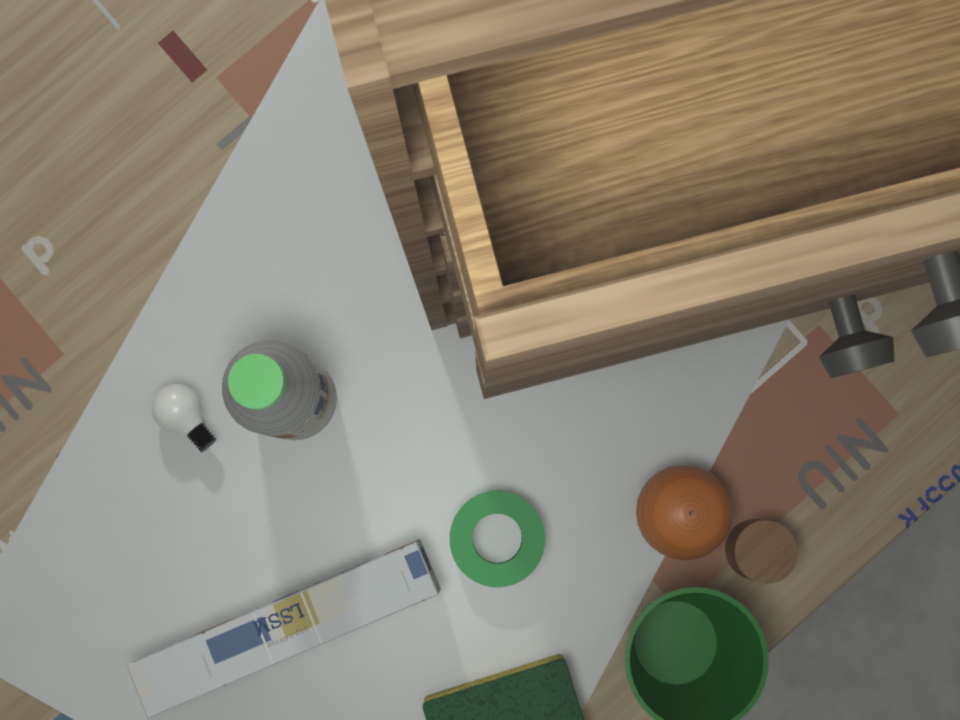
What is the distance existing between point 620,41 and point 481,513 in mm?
454

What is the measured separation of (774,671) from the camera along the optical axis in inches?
67.24

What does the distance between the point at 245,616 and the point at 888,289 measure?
0.461m

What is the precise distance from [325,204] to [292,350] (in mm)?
155

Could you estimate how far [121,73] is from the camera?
892mm

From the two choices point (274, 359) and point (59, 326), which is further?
point (59, 326)

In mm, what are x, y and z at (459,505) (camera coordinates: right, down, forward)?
(-13, 95, 864)

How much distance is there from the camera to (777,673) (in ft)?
5.602

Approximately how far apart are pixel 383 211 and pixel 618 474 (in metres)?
0.234

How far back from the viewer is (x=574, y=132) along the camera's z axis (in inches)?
17.29

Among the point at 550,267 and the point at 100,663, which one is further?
the point at 100,663

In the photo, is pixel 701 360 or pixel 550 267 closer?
pixel 550 267

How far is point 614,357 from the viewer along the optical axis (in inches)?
19.40

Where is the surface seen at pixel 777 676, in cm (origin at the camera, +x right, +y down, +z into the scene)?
(38.5, 41.0, 170.7)

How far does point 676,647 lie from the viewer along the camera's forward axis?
2.794ft

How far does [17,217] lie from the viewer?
0.883 metres

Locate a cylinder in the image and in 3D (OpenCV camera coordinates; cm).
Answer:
(761, 550), at (17.7, 11.9, 82.7)

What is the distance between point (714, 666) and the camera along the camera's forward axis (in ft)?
2.767
